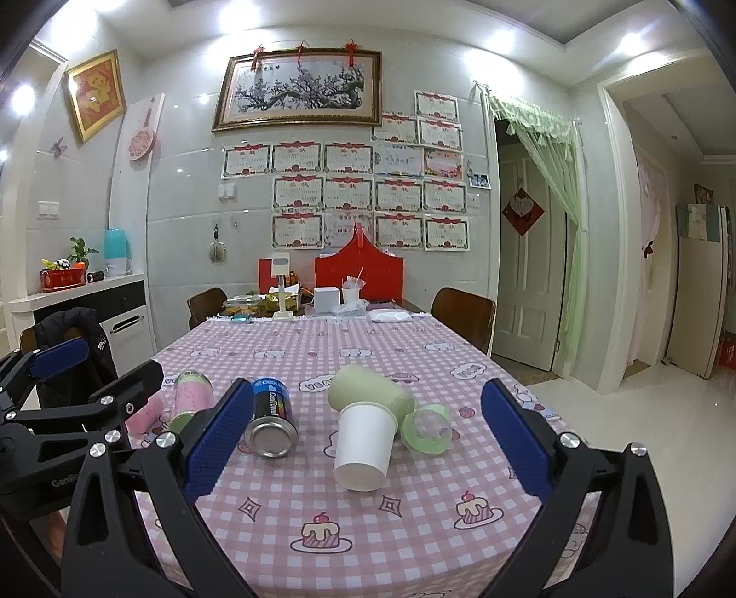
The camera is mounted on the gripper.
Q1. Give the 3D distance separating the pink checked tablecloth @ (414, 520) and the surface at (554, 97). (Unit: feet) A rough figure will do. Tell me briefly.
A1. Roughly 9 feet in a straight line.

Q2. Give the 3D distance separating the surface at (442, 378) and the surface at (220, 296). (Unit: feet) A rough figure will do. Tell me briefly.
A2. Roughly 4 feet in a straight line.

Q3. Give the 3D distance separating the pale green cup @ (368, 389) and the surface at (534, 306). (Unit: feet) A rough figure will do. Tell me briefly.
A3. Roughly 7 feet in a straight line.

